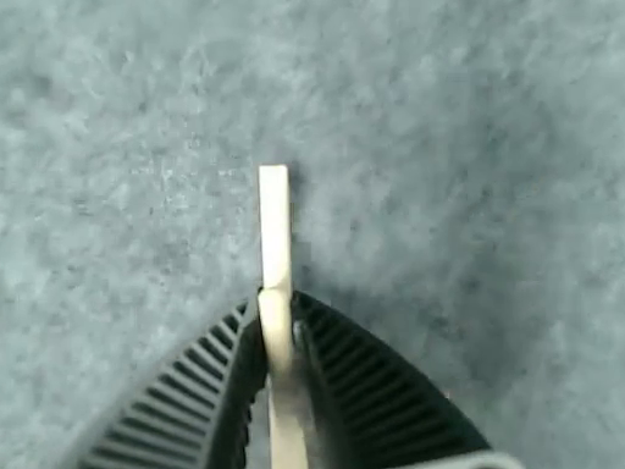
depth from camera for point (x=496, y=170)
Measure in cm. about 12.9cm
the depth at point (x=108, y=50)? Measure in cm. about 11.4cm
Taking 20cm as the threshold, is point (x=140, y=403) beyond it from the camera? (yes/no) no
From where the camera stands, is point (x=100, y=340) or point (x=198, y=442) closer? point (x=198, y=442)
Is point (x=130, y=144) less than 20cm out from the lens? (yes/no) yes
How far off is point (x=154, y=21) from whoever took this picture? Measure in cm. about 11.4cm
